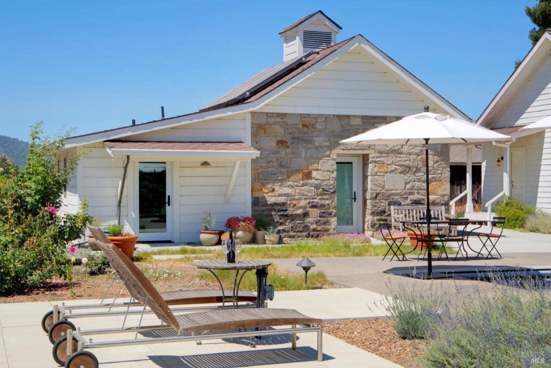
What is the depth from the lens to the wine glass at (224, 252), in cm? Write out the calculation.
Edges: (226, 239), (225, 262)
Actual size across the view ≈ 24.4 cm
Apparent size = √((226 - 225)² + (262 - 239)²) = 23 px
Focal length ≈ 670 px
Distance = focal length × actual size / apparent size = 670 × 24.4 / 23 = 710.8 cm
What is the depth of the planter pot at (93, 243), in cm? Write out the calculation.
Edges: (89, 234), (95, 251)
Actual size across the view ≈ 37.9 cm
Apparent size = √((95 - 89)² + (251 - 234)²) = 18 px
Distance = focal length × actual size / apparent size = 670 × 37.9 / 18 = 1410.7 cm
